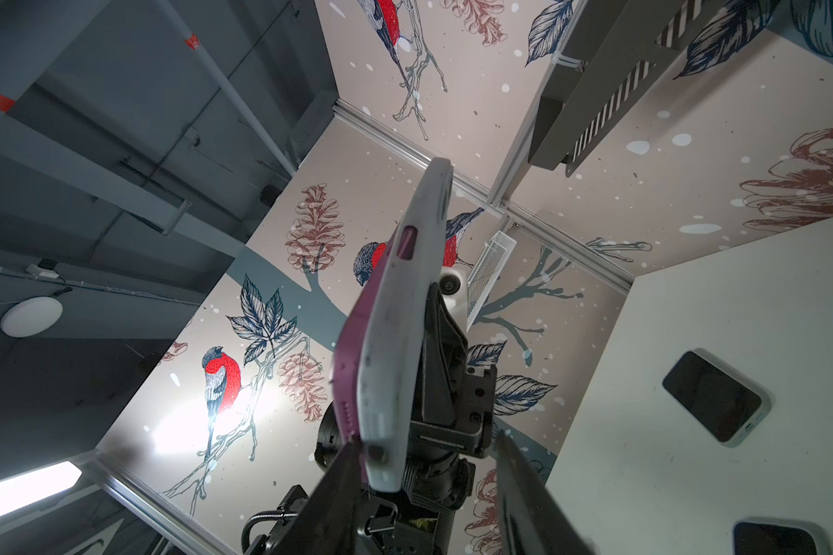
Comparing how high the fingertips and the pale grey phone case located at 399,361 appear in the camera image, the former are lower.
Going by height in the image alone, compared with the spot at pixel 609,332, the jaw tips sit lower.
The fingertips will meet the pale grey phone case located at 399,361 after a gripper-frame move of 0.8cm left, 3.3cm up and 0.1cm forward.
